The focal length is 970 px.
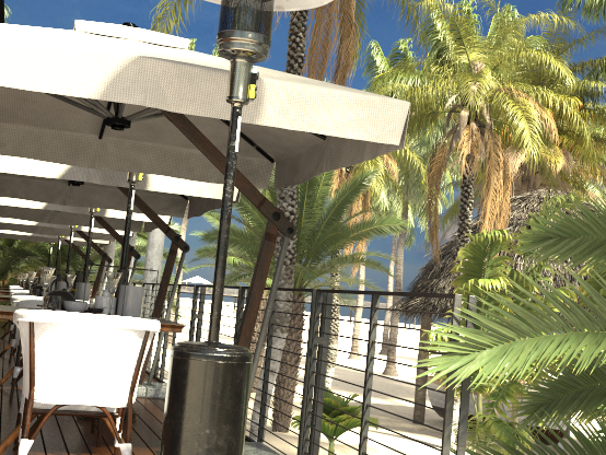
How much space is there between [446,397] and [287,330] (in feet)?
50.8

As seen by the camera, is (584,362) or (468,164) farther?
(468,164)

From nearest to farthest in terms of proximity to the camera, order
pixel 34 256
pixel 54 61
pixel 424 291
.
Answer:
1. pixel 54 61
2. pixel 424 291
3. pixel 34 256

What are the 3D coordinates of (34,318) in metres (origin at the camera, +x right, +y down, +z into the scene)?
(-1.09, 0.37, 3.99)

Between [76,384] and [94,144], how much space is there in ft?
8.71

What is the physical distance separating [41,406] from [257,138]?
245 cm

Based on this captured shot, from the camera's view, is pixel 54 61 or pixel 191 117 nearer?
pixel 54 61

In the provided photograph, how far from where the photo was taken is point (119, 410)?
15.0ft

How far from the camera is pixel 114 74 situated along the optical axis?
4.06m

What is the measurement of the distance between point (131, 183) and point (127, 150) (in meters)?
0.49

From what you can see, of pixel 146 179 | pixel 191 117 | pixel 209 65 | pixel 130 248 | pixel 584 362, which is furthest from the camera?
pixel 130 248

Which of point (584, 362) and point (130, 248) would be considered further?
point (130, 248)

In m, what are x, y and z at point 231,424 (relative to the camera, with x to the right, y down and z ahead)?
(-0.26, 0.72, 3.54)

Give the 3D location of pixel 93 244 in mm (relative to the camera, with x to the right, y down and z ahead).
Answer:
(-3227, 259, 15110)

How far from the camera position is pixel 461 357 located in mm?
3487

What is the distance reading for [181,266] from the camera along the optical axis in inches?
342

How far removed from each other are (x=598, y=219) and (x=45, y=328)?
2657 mm

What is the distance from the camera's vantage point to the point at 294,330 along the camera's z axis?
20478 millimetres

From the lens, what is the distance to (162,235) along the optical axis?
865 inches

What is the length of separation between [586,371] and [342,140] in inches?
73.3

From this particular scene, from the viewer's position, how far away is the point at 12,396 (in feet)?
23.6

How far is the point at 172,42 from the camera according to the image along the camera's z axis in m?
5.06

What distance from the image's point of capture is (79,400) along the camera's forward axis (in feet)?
13.3
